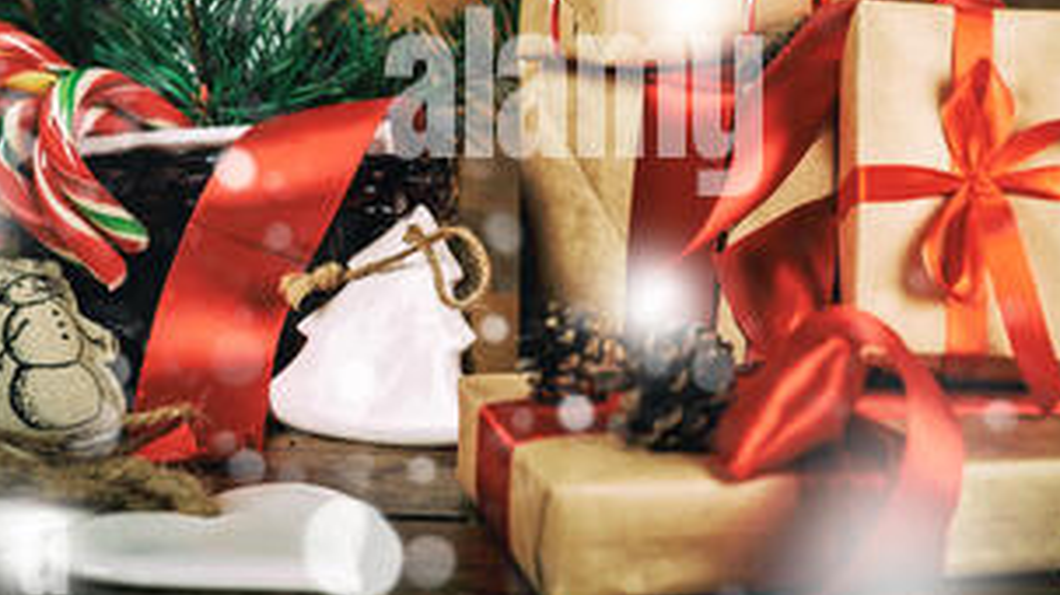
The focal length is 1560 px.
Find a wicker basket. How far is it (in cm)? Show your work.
Pixel: (176, 194)
Edge pixels: (68, 267), (456, 176)
Apparent size = sqrt((456 - 68)^2 + (267 - 176)^2) = 399 px
Actual size: about 15.9 cm
Distance = focal length * actual size / apparent size = 1560 * 15.9 / 399 = 62.2 cm
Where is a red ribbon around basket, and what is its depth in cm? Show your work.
Pixel: (246, 274)
Edge pixels: (162, 460), (327, 106)
Apparent size = sqrt((327 - 162)^2 + (460 - 106)^2) = 391 px
Actual size: about 15.2 cm
Distance = focal length * actual size / apparent size = 1560 * 15.2 / 391 = 60.6 cm
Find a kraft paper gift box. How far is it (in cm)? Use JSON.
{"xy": [788, 516], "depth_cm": 48.6}
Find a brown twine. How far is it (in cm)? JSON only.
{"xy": [50, 463], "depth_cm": 54.6}
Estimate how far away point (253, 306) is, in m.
0.61
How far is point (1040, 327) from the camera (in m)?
0.55
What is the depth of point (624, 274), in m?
0.62
